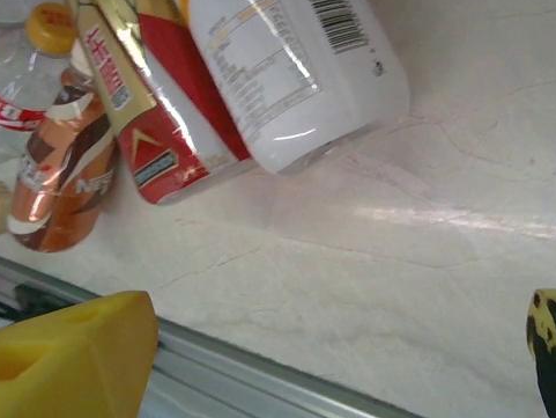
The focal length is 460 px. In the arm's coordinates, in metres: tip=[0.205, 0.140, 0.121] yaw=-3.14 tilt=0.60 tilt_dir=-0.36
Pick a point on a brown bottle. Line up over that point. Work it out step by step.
Brown bottle: pixel (67, 163)
Going straight down, the gripper lands at: (488, 166)
Offset right in the image ≈ -0.260 m
Offset up in the image ≈ -0.029 m
Image right, in the arm's axes = (cos(yaw), sin(yaw)) = (cos(-3.14), sin(-3.14)) = (-1.000, -0.002)
Image up, in the arm's axes = (-sin(yaw), cos(yaw)) = (0.002, -1.000)
Move = offset right × image right + offset up × image up = -0.260 × (-1.000, -0.002) + (-0.029) × (0.002, -1.000) = (0.260, 0.030) m
New position = tip + move = (0.205, 0.140) + (0.260, 0.030) = (0.465, 0.170) m
Distance to move = √(0.260² + 0.030²) = 0.262 m
Lined up before moving (within 0.02 m)? 0.262 ≥ 0.02, so no
